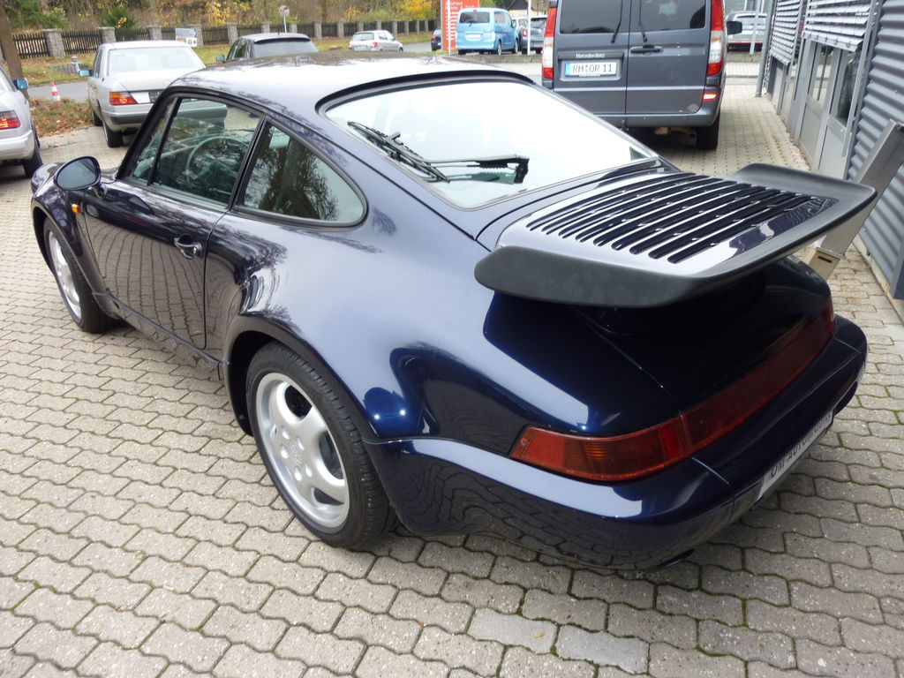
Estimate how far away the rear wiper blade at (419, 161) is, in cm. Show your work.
Endpoints: (349, 127), (528, 164)
True span ≈ 52.0 cm
Span in the image = √((528 - 349)² + (164 - 127)²) = 183 px
Focal length ≈ 650 px
Distance from the camera = focal length · true span / span in the image = 650 · 52.0 / 183 = 184.7 cm
